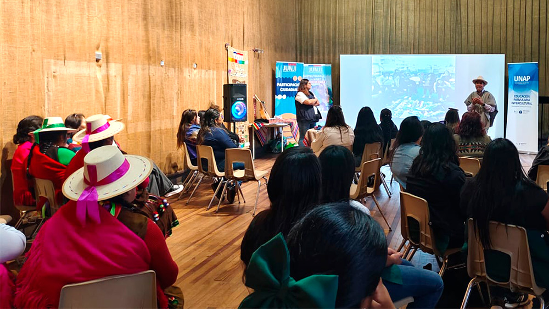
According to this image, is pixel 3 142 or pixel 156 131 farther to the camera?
pixel 156 131

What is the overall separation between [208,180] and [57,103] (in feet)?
10.9

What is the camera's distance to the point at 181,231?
5.56 metres

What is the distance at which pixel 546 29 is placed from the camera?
11.7 meters

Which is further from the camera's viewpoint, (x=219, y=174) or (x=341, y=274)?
(x=219, y=174)

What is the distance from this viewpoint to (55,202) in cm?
438

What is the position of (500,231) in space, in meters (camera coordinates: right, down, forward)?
(1.21, 0.41, 2.78)

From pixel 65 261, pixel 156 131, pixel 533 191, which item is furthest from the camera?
pixel 156 131

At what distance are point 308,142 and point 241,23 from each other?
332cm

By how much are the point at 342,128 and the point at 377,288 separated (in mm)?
5163

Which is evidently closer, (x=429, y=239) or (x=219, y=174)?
(x=429, y=239)

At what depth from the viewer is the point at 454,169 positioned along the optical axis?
350 cm

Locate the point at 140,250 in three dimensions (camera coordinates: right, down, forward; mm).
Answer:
(-544, 392, 2111)

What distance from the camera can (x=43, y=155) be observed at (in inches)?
173

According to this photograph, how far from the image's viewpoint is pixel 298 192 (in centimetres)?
230

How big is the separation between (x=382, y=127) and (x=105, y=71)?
377 centimetres

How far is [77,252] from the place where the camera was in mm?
2008

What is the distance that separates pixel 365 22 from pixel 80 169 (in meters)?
11.6

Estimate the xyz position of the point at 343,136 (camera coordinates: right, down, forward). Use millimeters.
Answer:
(857, -227, 6398)

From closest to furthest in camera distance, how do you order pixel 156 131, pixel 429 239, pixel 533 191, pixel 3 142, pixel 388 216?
1. pixel 533 191
2. pixel 429 239
3. pixel 3 142
4. pixel 388 216
5. pixel 156 131

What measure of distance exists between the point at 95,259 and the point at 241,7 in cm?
882

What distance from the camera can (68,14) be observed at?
18.8 feet

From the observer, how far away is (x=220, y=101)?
9445 mm
